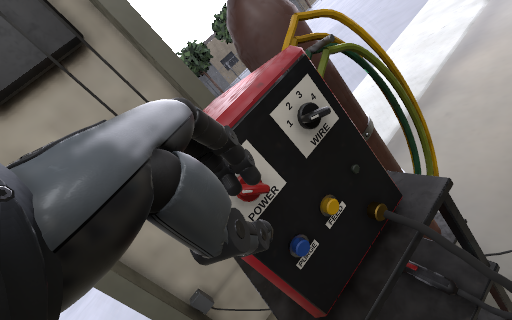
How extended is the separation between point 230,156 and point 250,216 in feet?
0.56

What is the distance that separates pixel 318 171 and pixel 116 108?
1.01m

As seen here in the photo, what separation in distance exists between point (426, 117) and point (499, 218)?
0.95 m

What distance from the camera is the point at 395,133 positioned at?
6.006 ft

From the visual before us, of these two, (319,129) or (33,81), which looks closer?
(319,129)

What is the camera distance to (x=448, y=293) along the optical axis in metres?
0.55

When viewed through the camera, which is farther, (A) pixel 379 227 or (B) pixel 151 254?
(B) pixel 151 254

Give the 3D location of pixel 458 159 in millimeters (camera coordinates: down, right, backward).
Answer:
(-3, 1157, -1317)

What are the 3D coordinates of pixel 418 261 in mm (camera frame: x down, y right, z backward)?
(291, 466, -660)

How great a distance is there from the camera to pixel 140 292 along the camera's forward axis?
101.7cm

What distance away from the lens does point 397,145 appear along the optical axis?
1.72m

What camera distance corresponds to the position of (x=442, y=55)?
215.6 cm

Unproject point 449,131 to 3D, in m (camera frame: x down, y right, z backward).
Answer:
(-0.185, 1.255, -1.496)

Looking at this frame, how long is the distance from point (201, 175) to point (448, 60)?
9.023ft

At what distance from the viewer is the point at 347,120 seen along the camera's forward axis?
38.4 cm

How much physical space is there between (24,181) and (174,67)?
3.577 feet

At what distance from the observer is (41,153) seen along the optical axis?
6.5 cm

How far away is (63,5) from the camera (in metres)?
0.93

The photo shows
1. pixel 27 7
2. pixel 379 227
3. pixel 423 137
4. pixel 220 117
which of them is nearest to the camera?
pixel 220 117

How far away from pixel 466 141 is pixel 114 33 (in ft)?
6.39

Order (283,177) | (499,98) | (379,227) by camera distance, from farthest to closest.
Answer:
(499,98), (379,227), (283,177)

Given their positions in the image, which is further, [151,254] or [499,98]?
[499,98]

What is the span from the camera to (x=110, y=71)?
3.320 ft
